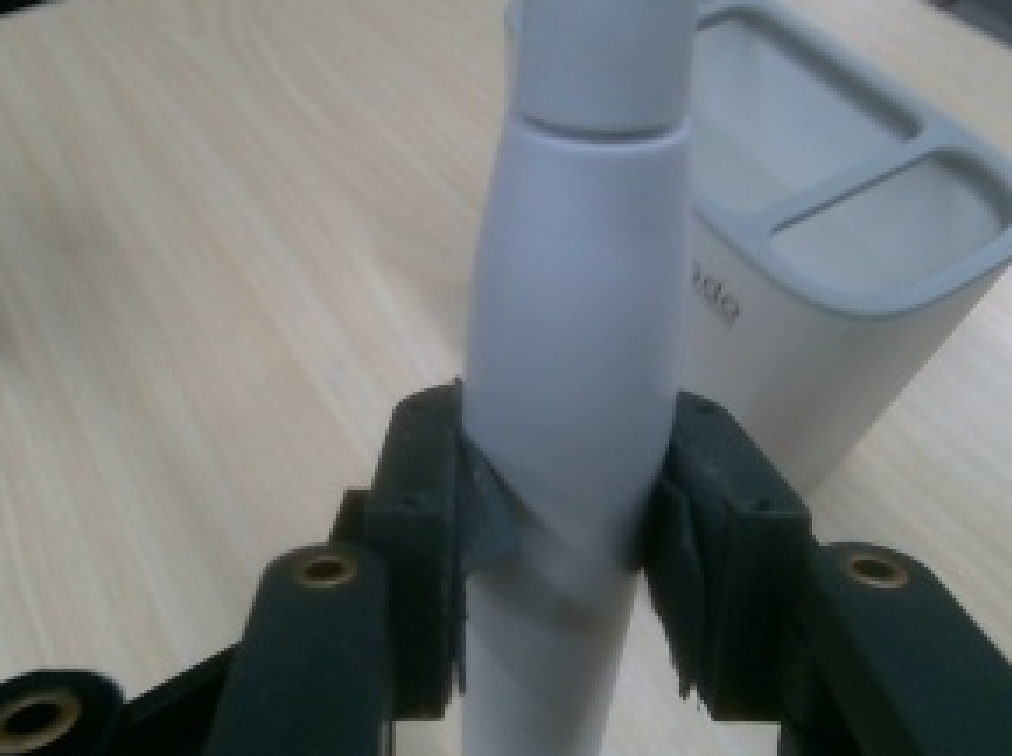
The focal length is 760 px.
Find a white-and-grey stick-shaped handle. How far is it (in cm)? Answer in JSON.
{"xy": [572, 344], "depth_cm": 7.8}
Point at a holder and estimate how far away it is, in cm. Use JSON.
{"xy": [835, 292], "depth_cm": 16.1}
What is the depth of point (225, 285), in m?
0.315
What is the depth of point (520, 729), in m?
0.119
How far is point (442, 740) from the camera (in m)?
0.221
